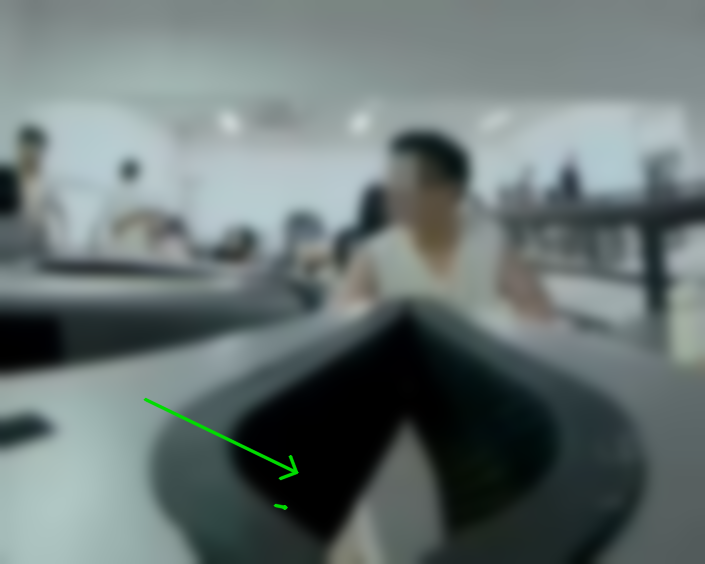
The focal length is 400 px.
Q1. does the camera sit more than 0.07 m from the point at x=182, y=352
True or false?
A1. true

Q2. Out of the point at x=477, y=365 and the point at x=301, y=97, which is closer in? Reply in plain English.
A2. For the point at x=477, y=365 versus the point at x=301, y=97, closer to the camera is the point at x=477, y=365.

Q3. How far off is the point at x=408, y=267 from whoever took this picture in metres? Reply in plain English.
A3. Measured from the camera, the point at x=408, y=267 is 1.070 m away.

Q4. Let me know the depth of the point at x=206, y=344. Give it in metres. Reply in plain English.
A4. Measured from the camera, the point at x=206, y=344 is 0.098 m away.

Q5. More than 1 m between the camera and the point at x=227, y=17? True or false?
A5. true

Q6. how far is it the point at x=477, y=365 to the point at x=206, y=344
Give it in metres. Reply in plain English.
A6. From the point at x=477, y=365 to the point at x=206, y=344 it is 0.061 m.

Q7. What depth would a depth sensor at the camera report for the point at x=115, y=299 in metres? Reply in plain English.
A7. From the viewpoint of this photo, the point at x=115, y=299 is 0.088 m away.

